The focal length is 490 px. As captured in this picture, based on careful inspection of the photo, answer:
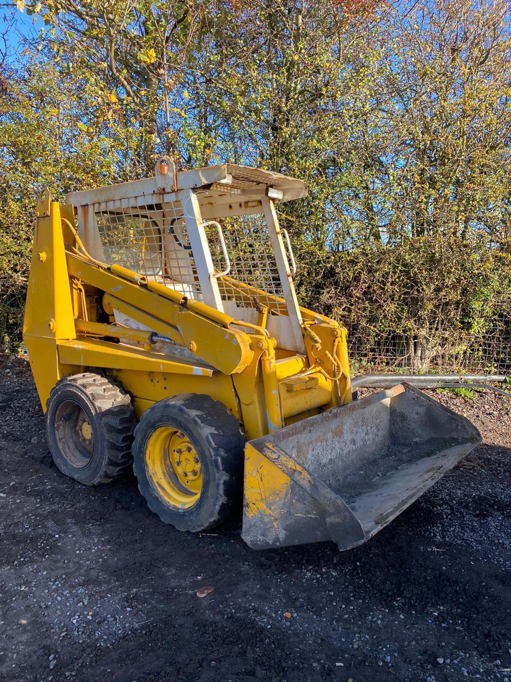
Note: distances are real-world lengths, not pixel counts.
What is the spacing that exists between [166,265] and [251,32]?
224 inches

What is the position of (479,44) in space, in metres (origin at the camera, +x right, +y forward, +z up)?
(3.27, 7.20, 4.32)

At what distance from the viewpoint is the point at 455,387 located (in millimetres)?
6719

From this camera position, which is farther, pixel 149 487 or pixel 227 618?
pixel 149 487

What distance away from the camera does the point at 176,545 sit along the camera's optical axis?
3285 millimetres

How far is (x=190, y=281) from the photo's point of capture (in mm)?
3982

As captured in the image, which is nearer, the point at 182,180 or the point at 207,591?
the point at 207,591

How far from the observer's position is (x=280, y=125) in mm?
7352

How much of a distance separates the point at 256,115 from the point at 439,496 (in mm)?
5942

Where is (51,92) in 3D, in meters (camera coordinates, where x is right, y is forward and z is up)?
(-3.07, 7.44, 3.75)

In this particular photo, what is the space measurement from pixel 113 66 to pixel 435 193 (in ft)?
17.5

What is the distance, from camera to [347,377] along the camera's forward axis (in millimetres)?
4059

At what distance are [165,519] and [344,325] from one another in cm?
514

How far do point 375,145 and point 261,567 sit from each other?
622 centimetres

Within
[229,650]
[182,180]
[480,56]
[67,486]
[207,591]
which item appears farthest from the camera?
[480,56]

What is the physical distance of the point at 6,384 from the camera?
731 cm

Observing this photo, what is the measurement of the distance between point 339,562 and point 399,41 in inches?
286

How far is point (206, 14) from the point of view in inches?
312

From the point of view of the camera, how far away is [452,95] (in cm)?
710

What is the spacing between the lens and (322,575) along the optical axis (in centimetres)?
294

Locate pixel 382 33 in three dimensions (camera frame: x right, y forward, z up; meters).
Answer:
(1.87, 7.29, 4.54)

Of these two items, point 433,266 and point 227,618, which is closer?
point 227,618

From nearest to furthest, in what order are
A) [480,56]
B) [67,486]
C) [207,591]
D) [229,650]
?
[229,650] < [207,591] < [67,486] < [480,56]
